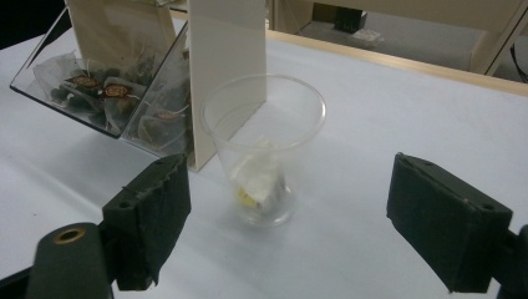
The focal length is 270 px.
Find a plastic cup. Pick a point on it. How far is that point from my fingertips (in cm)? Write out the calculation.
Where the fingertips would meet: at (285, 165), depth ≈ 11.2 cm
Plastic cup: at (264, 109), depth ≈ 18.6 cm
Forward = object depth - fingertip depth = 18.6 - 11.2 = 7.4 cm
Right of the fingertips ≈ -0.8 cm
Down from the fingertips ≈ -3.4 cm
Total distance = √(forward² + right² + down²) = √(7.4² + (-0.8)² + (-3.4)²) = 8.2 cm
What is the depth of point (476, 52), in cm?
155.1
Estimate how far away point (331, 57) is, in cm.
37.6
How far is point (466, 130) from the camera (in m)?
0.270
